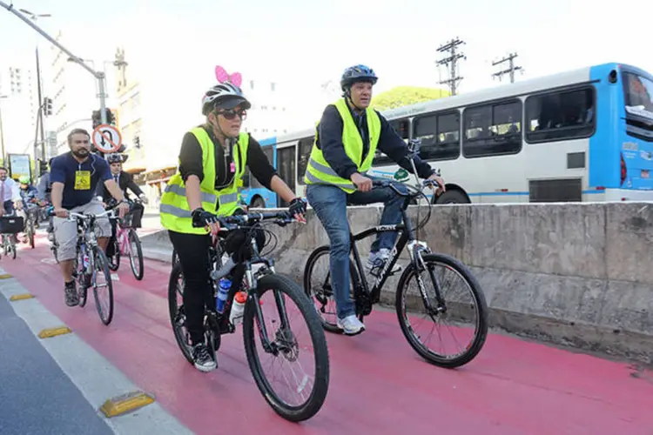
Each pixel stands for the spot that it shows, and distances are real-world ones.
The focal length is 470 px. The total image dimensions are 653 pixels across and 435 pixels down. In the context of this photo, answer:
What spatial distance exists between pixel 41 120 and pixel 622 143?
2846 centimetres

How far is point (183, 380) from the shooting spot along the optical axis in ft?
10.00

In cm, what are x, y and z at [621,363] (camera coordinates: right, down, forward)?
(185, 91, 293)

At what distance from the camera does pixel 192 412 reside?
2605 mm

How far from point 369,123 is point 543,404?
2172 millimetres

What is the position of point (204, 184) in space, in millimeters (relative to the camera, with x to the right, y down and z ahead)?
(-752, -201, 2879)

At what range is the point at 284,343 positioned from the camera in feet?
8.10

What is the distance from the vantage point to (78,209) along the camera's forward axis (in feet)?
16.8

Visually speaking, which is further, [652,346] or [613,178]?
[613,178]

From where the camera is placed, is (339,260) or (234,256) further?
(339,260)

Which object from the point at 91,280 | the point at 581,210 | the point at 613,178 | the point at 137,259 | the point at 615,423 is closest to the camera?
the point at 615,423

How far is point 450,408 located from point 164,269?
20.2 ft

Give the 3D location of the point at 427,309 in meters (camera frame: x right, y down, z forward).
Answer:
(0.67, 0.61, 3.12)

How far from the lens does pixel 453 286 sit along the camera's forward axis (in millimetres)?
2945

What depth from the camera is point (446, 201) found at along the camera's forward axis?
1084 cm

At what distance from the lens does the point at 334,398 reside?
2707mm

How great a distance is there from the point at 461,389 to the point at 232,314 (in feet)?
4.68

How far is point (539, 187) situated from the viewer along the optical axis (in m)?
9.19

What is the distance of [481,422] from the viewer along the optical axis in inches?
92.7

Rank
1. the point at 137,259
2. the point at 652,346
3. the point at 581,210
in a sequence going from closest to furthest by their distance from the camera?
the point at 652,346, the point at 581,210, the point at 137,259

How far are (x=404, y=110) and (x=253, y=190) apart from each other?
24.3 feet

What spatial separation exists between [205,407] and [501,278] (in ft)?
8.12

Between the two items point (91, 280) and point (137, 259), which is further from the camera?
point (137, 259)
